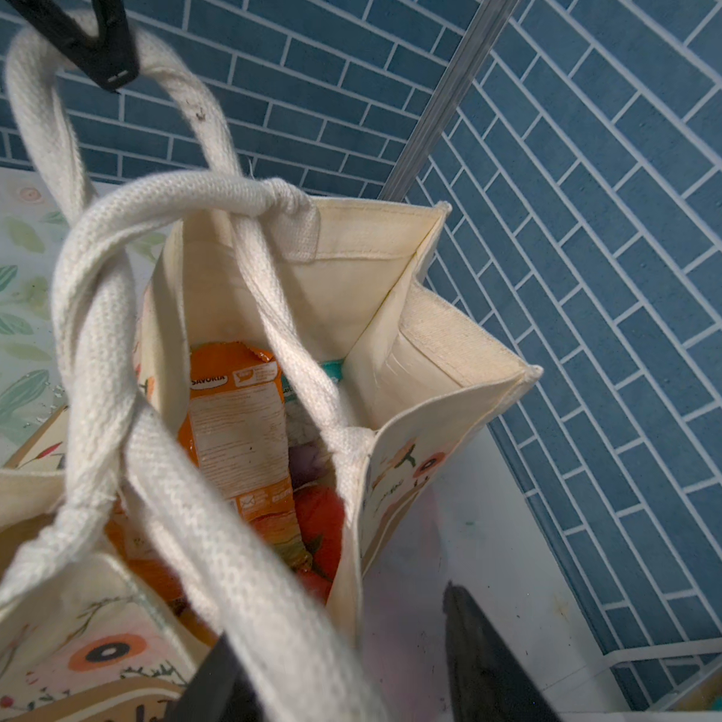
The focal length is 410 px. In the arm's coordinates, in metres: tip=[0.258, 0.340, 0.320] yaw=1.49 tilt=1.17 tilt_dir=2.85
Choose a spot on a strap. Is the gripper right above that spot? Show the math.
Strap: pixel (263, 594)
Going straight down, the gripper lands at: (165, 685)
Error right in the image ≈ -0.024 m (measured parallel to the ground, though from here the point appears right of the landing spot)
Error up in the image ≈ -0.001 m
Image right, in the arm's axes = (cos(yaw), sin(yaw)) = (cos(1.49), sin(1.49)) = (0.081, 0.997)
Image up, in the arm's axes = (-sin(yaw), cos(yaw)) = (-0.997, 0.081)
Move = error right × image right + error up × image up = -0.024 × (0.081, 0.997) + (-0.001) × (-0.997, 0.081) = (-0.001, -0.024) m
New position = tip + move = (0.258, 0.340) + (-0.001, -0.024) = (0.257, 0.316) m
Length of the move = √((-0.001)² + (-0.024)²) = 0.024 m
Lined up (within 0.02 m)? 0.024 ≥ 0.02, so no
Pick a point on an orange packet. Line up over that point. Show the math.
Orange packet: pixel (234, 425)
Going straight down, the gripper lands at: (165, 685)
Error right in the image ≈ -0.012 m (measured parallel to the ground, though from here the point appears right of the landing spot)
Error up in the image ≈ 0.112 m
Image right, in the arm's axes = (cos(yaw), sin(yaw)) = (cos(1.49), sin(1.49)) = (0.081, 0.997)
Image up, in the arm's axes = (-sin(yaw), cos(yaw)) = (-0.997, 0.081)
Move = error right × image right + error up × image up = -0.012 × (0.081, 0.997) + 0.112 × (-0.997, 0.081) = (-0.113, -0.003) m
New position = tip + move = (0.258, 0.340) + (-0.113, -0.003) = (0.145, 0.337) m
Length of the move = √((-0.113)² + (-0.003)²) = 0.113 m
Lined up to begin with (within 0.02 m)? 0.113 ≥ 0.02, so no
